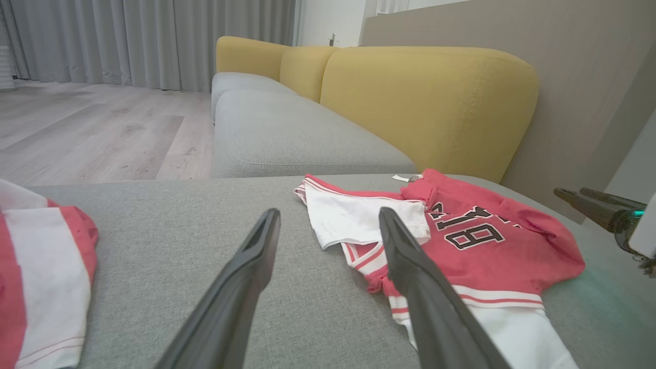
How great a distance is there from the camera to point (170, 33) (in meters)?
2.71

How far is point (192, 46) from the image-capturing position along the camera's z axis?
9.373ft

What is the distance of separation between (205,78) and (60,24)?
1.44 metres

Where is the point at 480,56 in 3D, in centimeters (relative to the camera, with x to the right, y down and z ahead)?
(40.5, -37.4, 65.6)

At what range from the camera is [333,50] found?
1517 millimetres

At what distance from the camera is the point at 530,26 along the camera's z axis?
2.495ft

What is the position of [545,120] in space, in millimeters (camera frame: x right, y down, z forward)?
(660, -232, 743)

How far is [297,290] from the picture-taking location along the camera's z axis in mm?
204

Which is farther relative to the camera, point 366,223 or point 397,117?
point 397,117

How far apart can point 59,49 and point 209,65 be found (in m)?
1.49

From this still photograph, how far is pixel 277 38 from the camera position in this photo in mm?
3135

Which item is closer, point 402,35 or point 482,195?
point 482,195

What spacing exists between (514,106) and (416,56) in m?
0.36

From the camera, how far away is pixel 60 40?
239.0 centimetres

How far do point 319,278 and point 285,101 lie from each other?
3.538 feet

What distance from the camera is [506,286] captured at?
0.23 m

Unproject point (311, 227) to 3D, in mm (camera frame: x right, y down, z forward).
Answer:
(-20, 36, 281)

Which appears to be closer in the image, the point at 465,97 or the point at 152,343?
the point at 152,343

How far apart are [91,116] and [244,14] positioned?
212.1 cm

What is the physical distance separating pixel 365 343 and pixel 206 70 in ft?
11.89

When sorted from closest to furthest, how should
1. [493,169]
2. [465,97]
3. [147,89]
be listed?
[465,97] → [493,169] → [147,89]

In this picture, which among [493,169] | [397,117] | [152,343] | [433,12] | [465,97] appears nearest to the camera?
[152,343]

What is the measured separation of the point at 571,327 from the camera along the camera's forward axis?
22.4 centimetres
